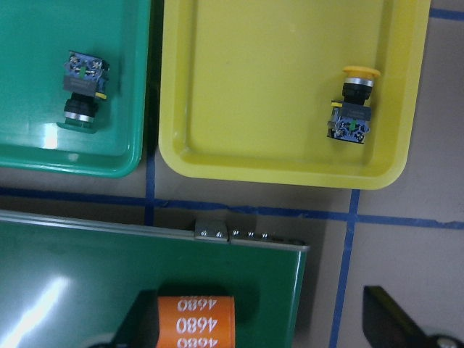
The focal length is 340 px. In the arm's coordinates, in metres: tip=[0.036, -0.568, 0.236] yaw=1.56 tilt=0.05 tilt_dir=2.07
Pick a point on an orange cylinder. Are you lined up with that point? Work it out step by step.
Orange cylinder: pixel (193, 322)
Going straight down, the gripper lands at: (235, 207)
Gap right in the picture ≈ -0.042 m
Gap up in the picture ≈ -0.078 m
Picture right, in the arm's axes = (cos(yaw), sin(yaw)) = (cos(1.56), sin(1.56)) = (0.011, 1.000)
Picture up, in the arm's axes = (-sin(yaw), cos(yaw)) = (-1.000, 0.011)
Move = gap right × picture right + gap up × picture up = -0.042 × (0.011, 1.000) + (-0.078) × (-1.000, 0.011) = (0.078, -0.043) m
Goal = tip + move = (0.036, -0.568) + (0.078, -0.043) = (0.114, -0.611) m
Length of the move = √(0.078² + (-0.043)²) = 0.089 m
Lined up (within 0.02 m)? 0.089 ≥ 0.02, so no
